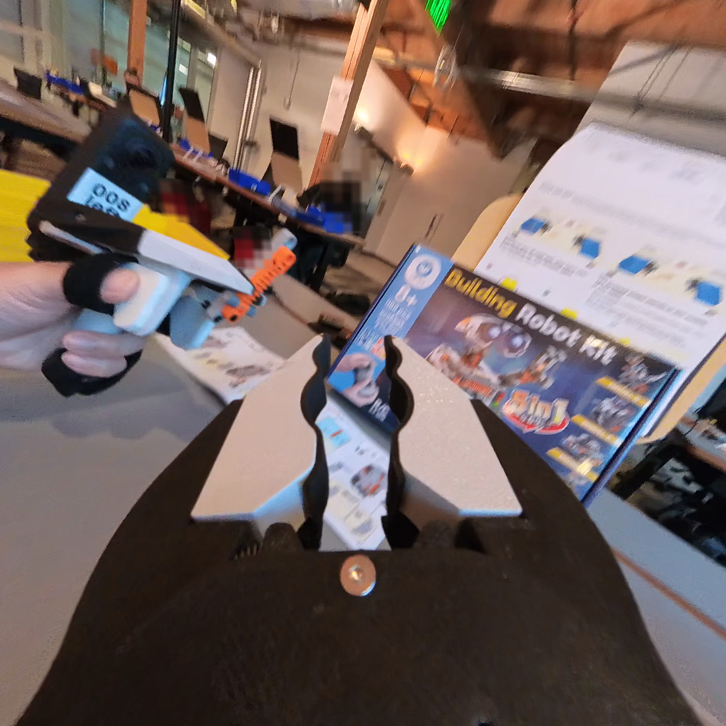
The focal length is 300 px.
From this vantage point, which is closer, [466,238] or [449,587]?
[449,587]

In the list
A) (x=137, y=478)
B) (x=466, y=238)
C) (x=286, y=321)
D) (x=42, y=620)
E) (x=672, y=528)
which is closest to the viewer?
(x=42, y=620)

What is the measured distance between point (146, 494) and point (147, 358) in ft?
1.159

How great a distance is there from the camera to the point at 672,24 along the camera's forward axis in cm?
265.3

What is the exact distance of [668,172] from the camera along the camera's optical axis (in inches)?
15.65

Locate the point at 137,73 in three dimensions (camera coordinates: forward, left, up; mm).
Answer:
(4569, 3389, 4342)

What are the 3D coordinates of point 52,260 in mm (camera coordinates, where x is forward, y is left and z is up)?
(209, 213, 71)

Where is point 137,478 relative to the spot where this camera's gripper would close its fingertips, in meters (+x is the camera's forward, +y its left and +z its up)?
(0.083, 0.173, -0.102)

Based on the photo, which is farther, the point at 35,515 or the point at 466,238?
the point at 466,238

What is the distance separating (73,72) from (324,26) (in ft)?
12.220

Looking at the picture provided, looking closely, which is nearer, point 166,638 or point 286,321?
point 166,638

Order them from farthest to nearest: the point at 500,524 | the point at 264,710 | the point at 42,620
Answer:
the point at 42,620
the point at 500,524
the point at 264,710

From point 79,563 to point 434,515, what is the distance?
232 millimetres

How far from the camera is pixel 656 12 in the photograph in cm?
262.0

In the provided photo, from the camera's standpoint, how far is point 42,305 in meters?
0.172

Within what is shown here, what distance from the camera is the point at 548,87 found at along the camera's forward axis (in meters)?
3.501

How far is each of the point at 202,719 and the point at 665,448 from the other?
2.063m

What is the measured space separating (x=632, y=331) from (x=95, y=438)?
1.888 feet

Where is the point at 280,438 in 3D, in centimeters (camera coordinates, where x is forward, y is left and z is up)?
(8.0, 2.2, -2.0)

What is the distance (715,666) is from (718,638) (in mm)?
55

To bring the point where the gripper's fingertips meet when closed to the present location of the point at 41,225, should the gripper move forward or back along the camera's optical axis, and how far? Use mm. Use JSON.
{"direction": "forward", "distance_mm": 40}

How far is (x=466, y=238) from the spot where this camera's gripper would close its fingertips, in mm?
399

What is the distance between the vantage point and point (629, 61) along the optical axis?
3.038 m

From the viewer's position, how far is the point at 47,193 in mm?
209

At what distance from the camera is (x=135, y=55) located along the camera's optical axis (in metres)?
4.502

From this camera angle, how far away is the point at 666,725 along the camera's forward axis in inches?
1.53

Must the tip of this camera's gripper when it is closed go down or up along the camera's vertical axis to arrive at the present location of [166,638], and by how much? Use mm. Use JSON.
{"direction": "down", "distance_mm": 53}
